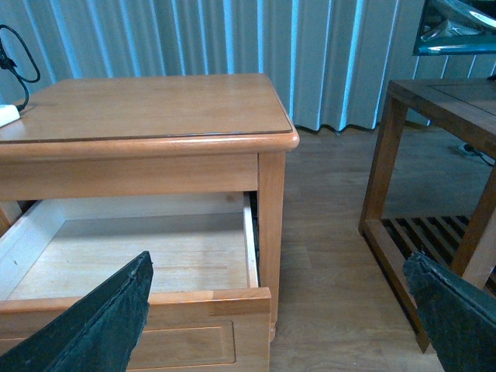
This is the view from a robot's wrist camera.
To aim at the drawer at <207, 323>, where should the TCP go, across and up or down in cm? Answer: Left: 5.0 cm and down: 20.1 cm
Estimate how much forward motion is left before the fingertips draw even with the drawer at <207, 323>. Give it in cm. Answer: Roughly 12.4 cm
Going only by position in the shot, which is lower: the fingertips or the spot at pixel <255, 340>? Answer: The spot at pixel <255, 340>
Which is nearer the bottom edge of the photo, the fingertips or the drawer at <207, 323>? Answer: The drawer at <207, 323>
